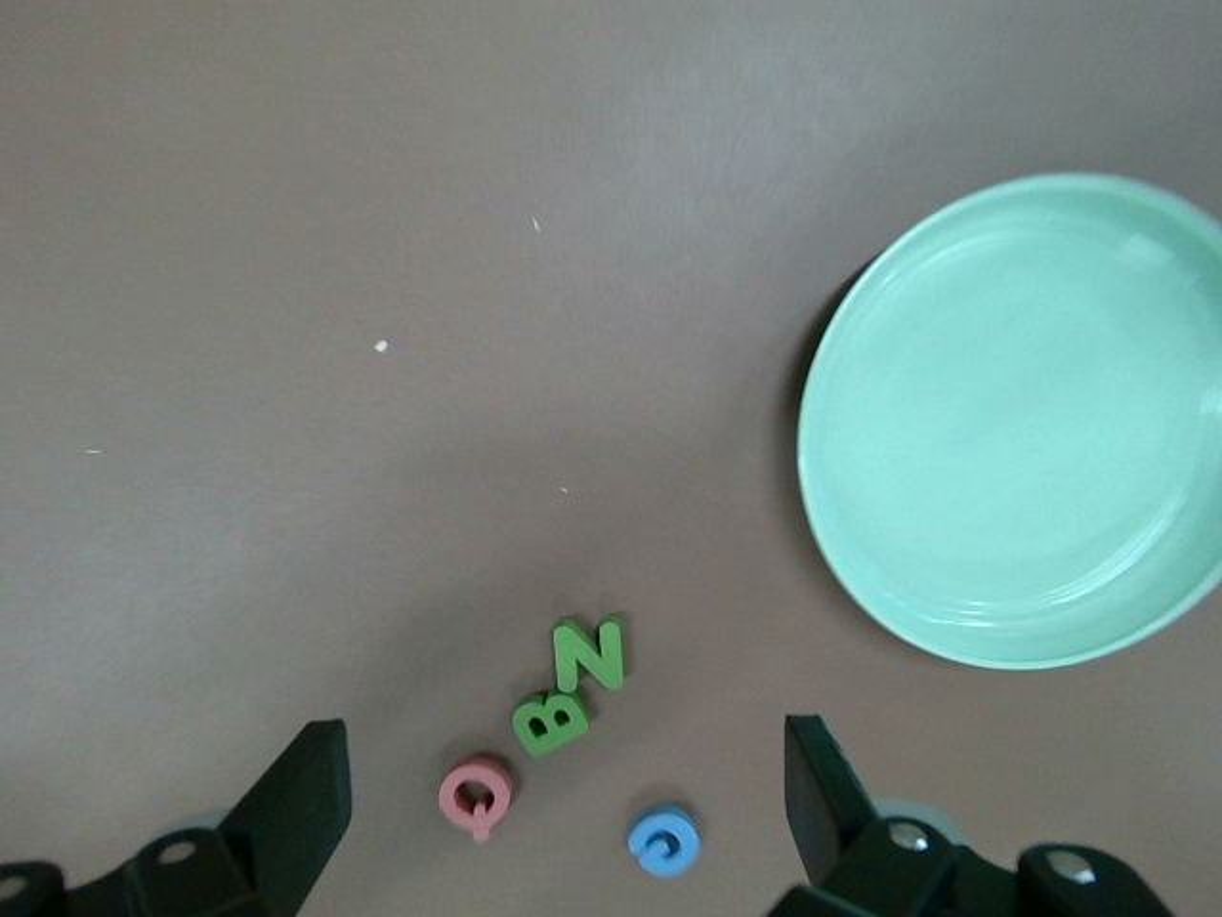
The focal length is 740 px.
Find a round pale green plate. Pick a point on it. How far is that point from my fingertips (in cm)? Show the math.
Where the fingertips would meet: at (566, 730), depth ≈ 16.4 cm
Round pale green plate: at (1012, 421), depth ≈ 31.4 cm
Forward = object depth − fingertip depth = 31.4 − 16.4 = 15.0 cm
Right of the fingertips ≈ 18.1 cm
Down from the fingertips ≈ -7.7 cm
Distance = √(forward² + right² + down²) = √(15.0² + 18.1² + (-7.7)²) = 24.7 cm
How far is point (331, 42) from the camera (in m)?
0.29
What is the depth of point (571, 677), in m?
0.33
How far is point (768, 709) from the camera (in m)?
0.34
